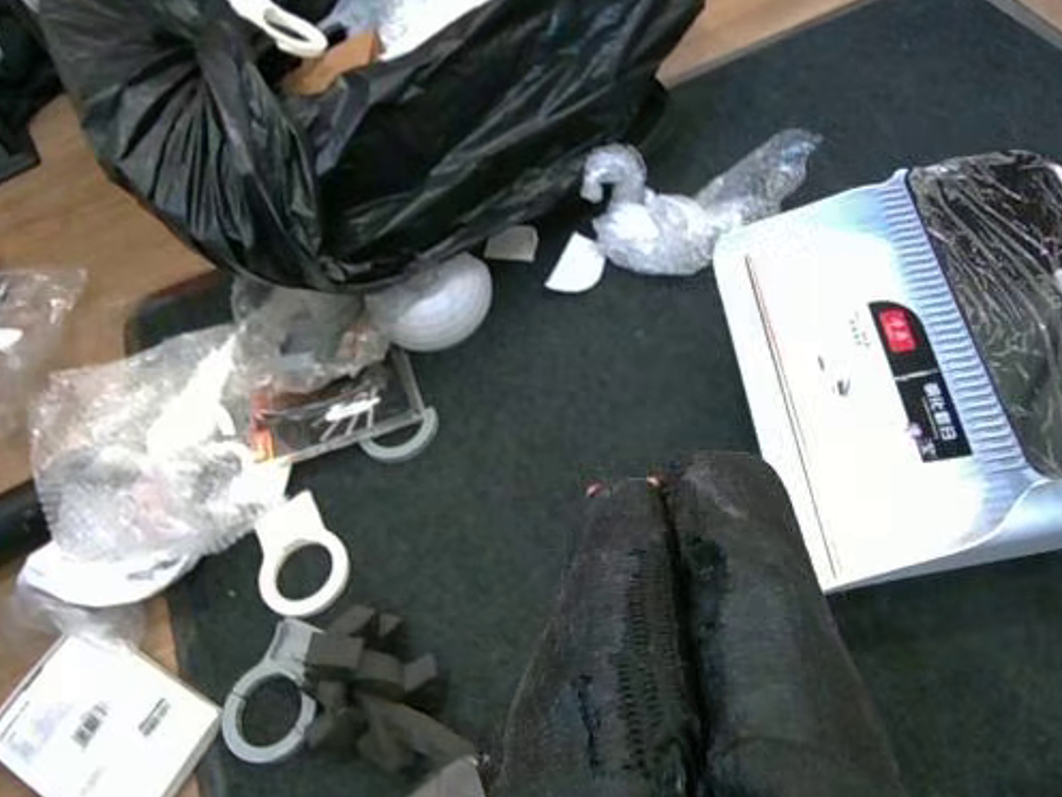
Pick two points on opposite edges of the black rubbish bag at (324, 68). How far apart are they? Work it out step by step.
Physical size ≈ 42.6 cm
Edges: (58, 68), (656, 68)
Size in pixels = 656 - 58 = 598 px
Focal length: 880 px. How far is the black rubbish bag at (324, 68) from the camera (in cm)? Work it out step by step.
Depth = focal length × physical size / size in pixels = 880 × 42.6 / 598 = 62.7 cm
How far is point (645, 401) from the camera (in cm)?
66.8
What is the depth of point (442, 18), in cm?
74.8
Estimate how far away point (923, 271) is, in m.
0.552
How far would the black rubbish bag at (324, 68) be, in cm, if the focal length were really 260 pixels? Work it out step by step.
Depth = focal length × physical size / size in pixels = 260 × 42.6 / 598 = 18.5 cm
